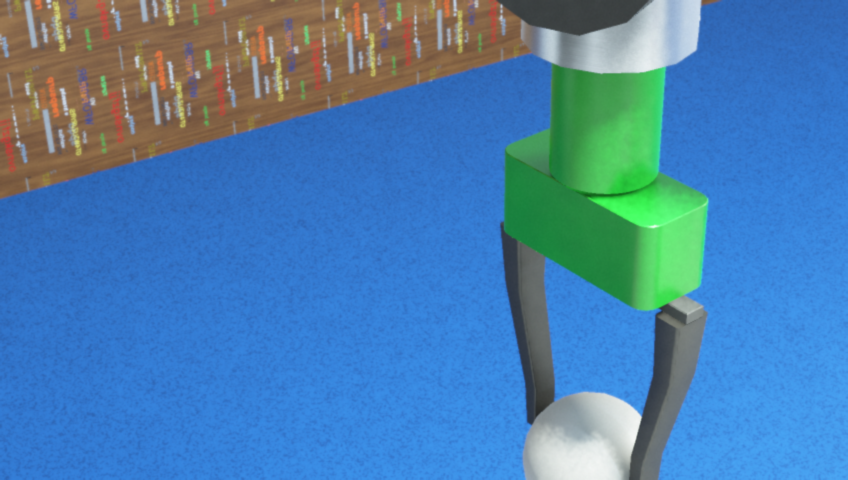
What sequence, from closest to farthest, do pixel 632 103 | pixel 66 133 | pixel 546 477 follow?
pixel 632 103 < pixel 546 477 < pixel 66 133

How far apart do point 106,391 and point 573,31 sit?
2217mm

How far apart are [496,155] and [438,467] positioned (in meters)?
1.10

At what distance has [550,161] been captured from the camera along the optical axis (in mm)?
679

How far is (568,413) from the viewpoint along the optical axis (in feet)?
2.46

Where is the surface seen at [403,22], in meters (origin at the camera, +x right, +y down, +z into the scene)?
(-0.049, -0.518, 3.667)

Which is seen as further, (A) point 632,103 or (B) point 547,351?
(B) point 547,351

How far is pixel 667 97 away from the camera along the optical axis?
3.67m

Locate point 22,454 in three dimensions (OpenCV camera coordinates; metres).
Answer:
(-0.666, 0.356, 2.552)

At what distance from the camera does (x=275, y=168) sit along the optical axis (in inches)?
134.06

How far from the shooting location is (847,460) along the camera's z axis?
248.8 cm

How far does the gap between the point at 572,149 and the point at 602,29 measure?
81 mm

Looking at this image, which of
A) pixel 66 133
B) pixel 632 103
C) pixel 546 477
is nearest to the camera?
pixel 632 103

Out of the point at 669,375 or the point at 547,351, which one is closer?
the point at 669,375

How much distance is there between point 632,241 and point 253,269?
2.42 metres

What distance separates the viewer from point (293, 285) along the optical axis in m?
2.98

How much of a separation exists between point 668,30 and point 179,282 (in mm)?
2462

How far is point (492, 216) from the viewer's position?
3198mm

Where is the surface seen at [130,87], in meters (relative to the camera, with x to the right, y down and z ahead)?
(-0.641, -0.333, 3.362)

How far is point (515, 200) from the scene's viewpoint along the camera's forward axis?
710 millimetres

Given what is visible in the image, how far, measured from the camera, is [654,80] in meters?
0.64

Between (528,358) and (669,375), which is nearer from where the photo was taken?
(669,375)

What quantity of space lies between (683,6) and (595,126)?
0.06m
